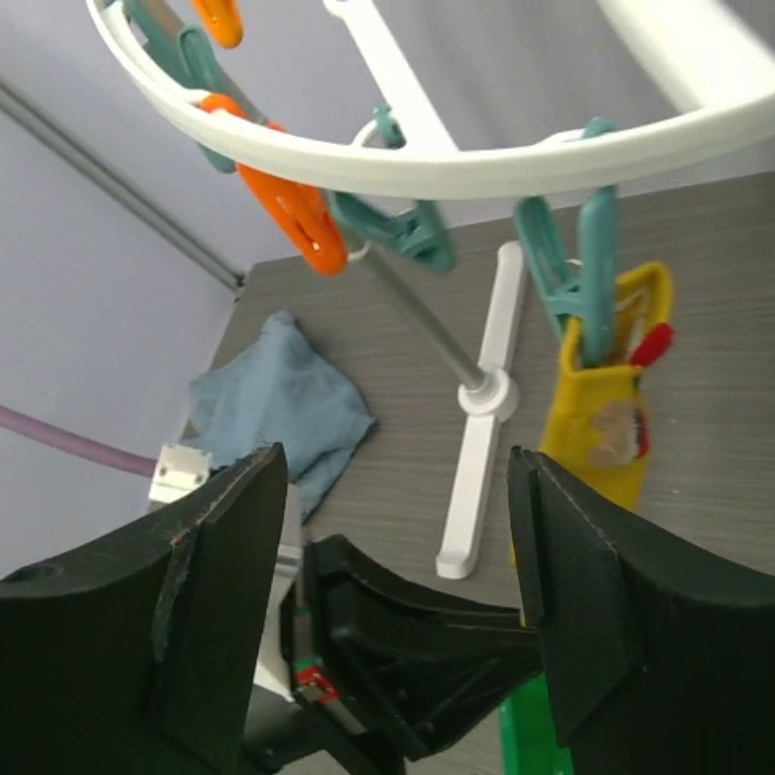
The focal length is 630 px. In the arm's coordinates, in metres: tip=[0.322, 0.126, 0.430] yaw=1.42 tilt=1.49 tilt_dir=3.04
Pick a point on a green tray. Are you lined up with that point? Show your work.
Green tray: at (527, 741)
Spot straight below the gripper: (712, 699)
Error right in the picture ≈ -0.123 m
Error up in the picture ≈ -0.024 m
Picture right, in the arm's axes = (cos(yaw), sin(yaw)) = (cos(1.42), sin(1.42)) = (0.150, 0.989)
Picture up, in the arm's axes = (-sin(yaw), cos(yaw)) = (-0.989, 0.150)
Move = error right · picture right + error up · picture up = -0.123 · (0.150, 0.989) + (-0.024) · (-0.989, 0.150) = (0.005, -0.125) m
New position = tip + move = (0.322, 0.126) + (0.005, -0.125) = (0.327, 0.001) m
Distance to move = √(0.005² + (-0.125)²) = 0.125 m
Lined up (within 0.02 m)? 0.125 ≥ 0.02, so no
